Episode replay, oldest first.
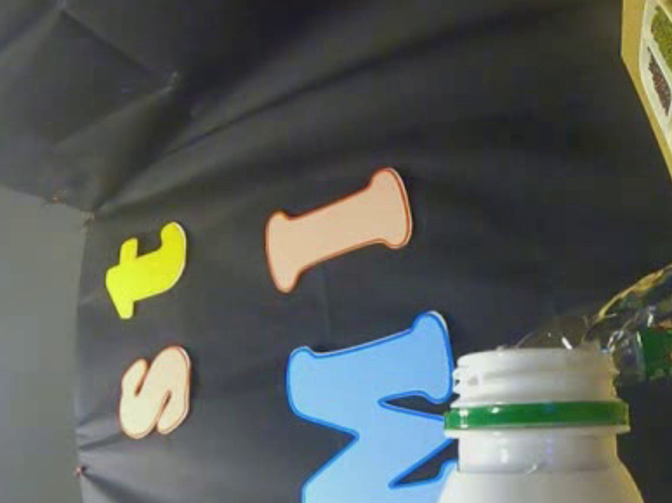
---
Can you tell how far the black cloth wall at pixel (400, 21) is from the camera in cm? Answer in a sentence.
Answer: I'd say 112.0 centimetres.
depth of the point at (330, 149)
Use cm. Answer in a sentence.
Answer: The camera is 112.9 centimetres from the point at (330, 149).
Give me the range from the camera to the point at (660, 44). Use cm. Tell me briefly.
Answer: 47.6 centimetres.
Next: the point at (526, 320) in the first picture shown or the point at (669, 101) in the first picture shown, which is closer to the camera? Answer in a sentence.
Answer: The nearer one is the point at (669, 101) in the first picture shown.
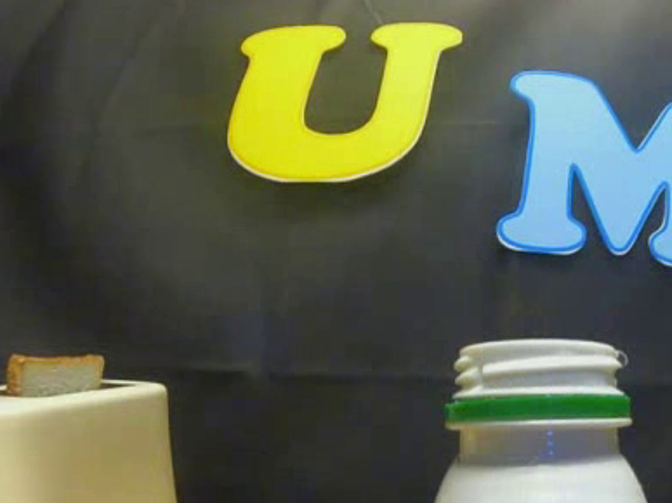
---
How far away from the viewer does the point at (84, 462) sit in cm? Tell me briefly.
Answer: About 33.1 centimetres.
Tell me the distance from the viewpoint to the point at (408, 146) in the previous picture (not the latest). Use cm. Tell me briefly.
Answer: Approximately 104.3 centimetres.
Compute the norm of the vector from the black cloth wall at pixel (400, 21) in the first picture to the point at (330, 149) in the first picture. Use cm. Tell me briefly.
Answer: 34.6 centimetres or so.
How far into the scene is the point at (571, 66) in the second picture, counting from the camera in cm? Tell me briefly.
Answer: 76.6 centimetres, roughly.
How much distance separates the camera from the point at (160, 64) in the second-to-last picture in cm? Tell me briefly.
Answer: 128.1 centimetres.
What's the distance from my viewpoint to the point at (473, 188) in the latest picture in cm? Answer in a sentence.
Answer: It's roughly 71.3 centimetres from the lens.
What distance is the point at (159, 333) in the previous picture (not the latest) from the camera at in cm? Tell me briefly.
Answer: 121.9 centimetres from the camera.
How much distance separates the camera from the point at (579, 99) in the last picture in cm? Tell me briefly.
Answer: 74.5 centimetres from the camera.
